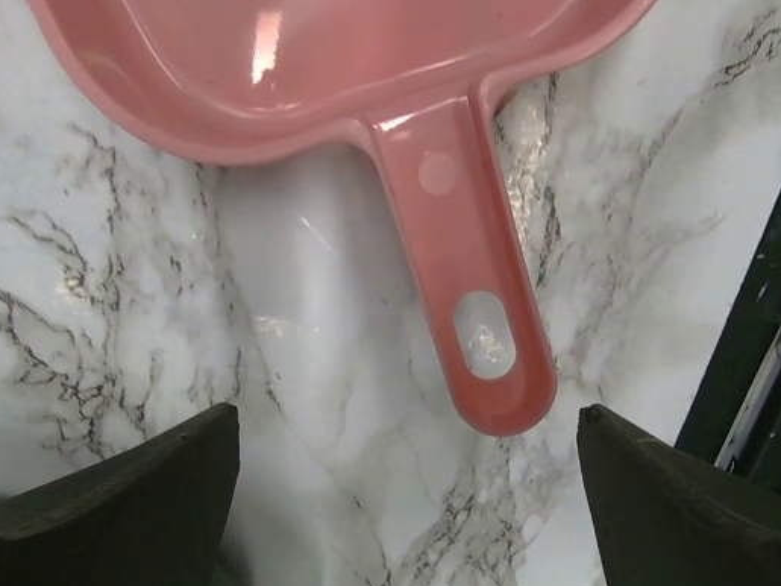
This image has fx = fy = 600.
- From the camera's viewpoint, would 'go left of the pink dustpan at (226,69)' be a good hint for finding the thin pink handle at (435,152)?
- No
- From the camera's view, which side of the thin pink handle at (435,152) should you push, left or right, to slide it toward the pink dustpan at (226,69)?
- Right
